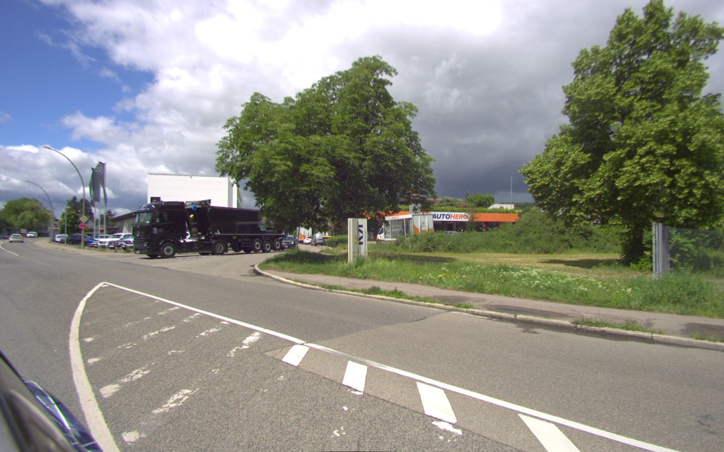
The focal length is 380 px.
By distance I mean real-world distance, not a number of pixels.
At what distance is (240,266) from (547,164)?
16.6 meters

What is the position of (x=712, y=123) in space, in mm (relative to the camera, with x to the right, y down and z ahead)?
(14380, -3974, 15195)

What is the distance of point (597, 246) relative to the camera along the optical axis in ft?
107

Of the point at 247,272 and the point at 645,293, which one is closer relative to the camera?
the point at 645,293

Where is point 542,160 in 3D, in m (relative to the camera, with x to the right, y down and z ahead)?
(10.15, -3.43, 20.53)

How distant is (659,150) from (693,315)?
10.3 metres

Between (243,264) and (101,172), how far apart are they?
29.4 m

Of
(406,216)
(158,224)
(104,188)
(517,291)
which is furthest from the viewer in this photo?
(104,188)

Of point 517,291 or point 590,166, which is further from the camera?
point 590,166

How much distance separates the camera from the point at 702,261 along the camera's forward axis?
1604cm

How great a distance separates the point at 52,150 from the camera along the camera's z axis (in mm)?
37936

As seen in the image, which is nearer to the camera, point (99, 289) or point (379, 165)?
point (99, 289)

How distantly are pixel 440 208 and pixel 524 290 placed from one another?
151 ft

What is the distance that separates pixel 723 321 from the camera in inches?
262

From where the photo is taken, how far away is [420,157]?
19.7 meters

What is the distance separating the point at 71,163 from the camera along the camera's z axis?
3904 cm

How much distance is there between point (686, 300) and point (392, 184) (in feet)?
40.4

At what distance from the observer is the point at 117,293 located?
941 cm

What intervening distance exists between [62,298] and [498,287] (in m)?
10.5

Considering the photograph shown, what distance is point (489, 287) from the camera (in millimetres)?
9984

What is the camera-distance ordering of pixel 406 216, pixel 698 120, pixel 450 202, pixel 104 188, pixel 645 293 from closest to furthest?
pixel 645 293
pixel 698 120
pixel 406 216
pixel 104 188
pixel 450 202

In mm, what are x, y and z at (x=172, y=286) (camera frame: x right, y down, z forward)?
(-5409, 1775, 11076)

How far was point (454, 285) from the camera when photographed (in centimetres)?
1062
